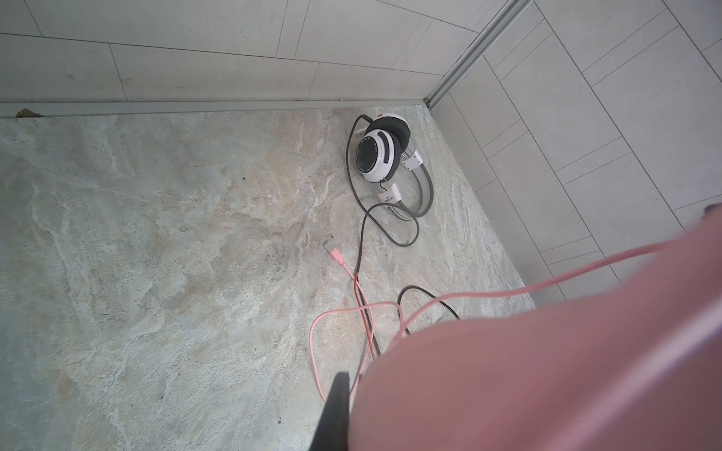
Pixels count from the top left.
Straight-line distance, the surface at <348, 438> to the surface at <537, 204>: 83 cm.
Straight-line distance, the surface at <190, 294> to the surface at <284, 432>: 21 cm.
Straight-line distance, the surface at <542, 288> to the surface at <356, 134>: 68 cm.
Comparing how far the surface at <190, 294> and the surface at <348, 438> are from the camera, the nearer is the surface at <348, 438>.
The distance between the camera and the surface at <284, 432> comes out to 34 cm.
